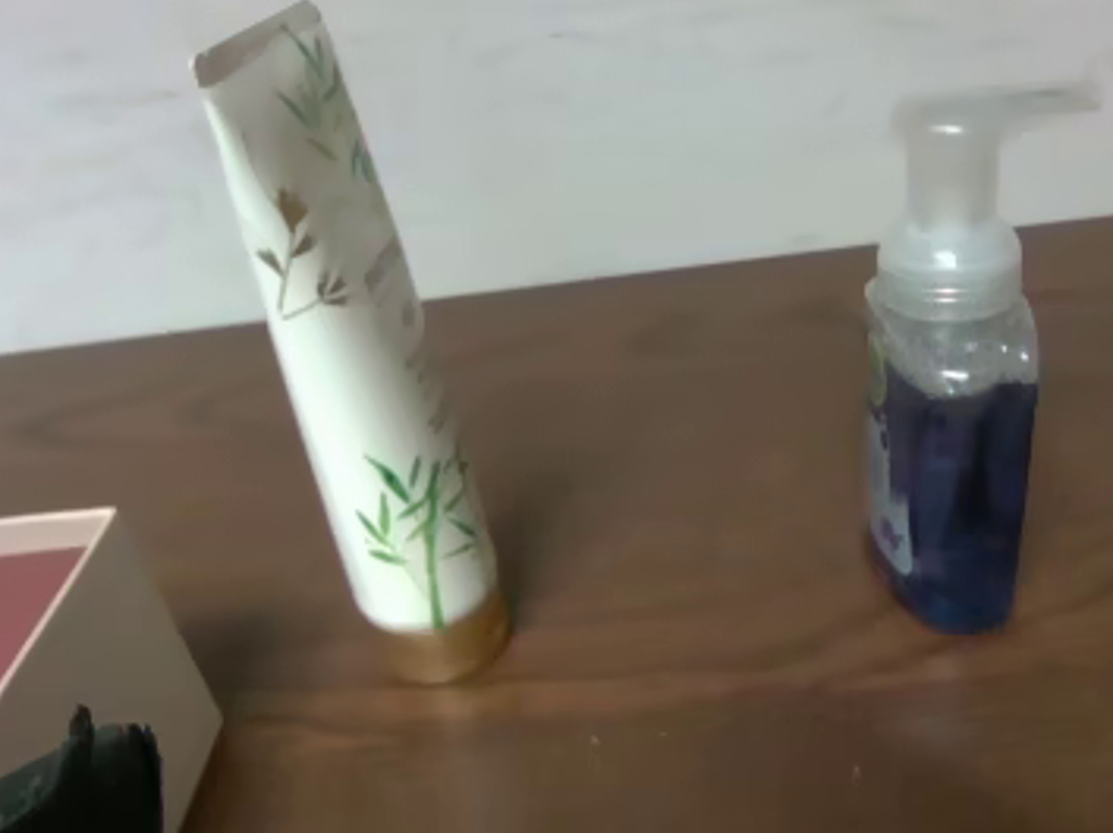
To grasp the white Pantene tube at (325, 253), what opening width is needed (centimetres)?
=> Roughly 4.2cm.
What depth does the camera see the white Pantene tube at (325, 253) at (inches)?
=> Roughly 10.6in.
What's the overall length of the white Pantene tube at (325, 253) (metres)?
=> Roughly 0.208m.
